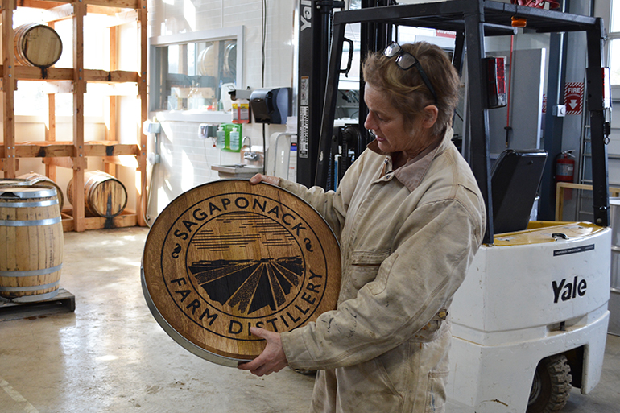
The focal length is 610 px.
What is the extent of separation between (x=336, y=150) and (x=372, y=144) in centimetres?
322

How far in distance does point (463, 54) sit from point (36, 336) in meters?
3.86

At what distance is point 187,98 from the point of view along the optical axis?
8.82 meters

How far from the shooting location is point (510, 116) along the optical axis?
7738mm

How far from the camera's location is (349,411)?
72.1 inches

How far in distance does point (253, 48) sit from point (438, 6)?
469cm

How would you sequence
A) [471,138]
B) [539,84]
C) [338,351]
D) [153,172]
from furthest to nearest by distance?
[153,172] → [539,84] → [471,138] → [338,351]

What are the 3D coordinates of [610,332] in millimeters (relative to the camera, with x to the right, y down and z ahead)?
(2622, 1102, 5355)

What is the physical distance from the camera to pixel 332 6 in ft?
14.4

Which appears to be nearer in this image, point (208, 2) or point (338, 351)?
point (338, 351)

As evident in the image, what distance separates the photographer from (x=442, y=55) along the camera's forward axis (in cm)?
164

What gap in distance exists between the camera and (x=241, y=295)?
1.77 meters

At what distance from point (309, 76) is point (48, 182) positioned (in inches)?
150

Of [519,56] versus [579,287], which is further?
[519,56]

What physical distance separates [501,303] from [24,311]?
4160 mm

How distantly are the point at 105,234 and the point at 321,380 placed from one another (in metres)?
7.36

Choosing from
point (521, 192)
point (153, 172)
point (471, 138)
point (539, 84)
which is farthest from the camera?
point (153, 172)

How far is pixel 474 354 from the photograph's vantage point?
10.2 feet

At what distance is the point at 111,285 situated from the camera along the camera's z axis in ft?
20.7

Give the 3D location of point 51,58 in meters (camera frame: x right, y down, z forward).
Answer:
(-3.50, -2.01, 8.34)

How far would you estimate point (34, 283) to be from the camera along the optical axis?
5258 millimetres

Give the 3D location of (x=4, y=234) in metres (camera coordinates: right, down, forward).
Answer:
(-2.49, 0.23, 5.01)

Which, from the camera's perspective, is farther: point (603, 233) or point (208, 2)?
point (208, 2)
